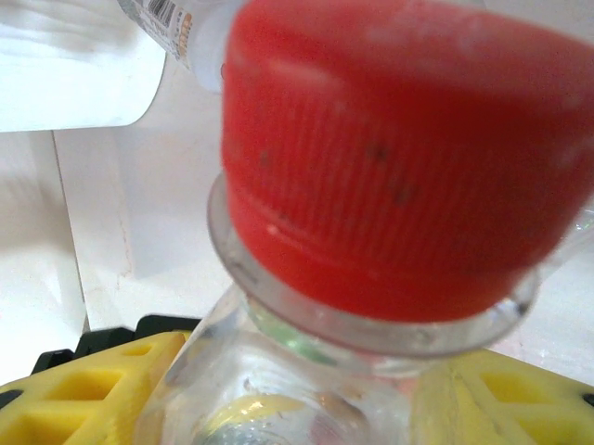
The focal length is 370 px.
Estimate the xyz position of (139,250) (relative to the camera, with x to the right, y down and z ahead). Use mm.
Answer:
(-200, 36, 468)

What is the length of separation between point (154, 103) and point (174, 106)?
39 millimetres

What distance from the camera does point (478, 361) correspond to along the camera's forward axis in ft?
0.25

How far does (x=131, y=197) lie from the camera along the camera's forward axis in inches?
18.01

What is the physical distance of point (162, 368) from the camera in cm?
7.8

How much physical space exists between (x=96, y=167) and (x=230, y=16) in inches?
14.98

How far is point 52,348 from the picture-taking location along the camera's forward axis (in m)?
0.65

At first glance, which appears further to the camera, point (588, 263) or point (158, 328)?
point (588, 263)

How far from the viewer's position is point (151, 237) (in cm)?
44.2

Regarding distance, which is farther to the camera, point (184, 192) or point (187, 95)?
point (184, 192)

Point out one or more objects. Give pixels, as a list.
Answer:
- red-capped bottle (390, 167)

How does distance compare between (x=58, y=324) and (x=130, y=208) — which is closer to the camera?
(x=130, y=208)

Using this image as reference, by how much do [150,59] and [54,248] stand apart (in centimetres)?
45.9

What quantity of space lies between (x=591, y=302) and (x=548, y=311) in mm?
18

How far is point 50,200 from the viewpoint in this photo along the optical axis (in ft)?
2.10

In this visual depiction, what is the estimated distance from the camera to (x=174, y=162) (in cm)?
38.0

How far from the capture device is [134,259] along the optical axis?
0.48m

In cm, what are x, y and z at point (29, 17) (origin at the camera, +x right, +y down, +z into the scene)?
(-19.9, -15.4, 27.1)
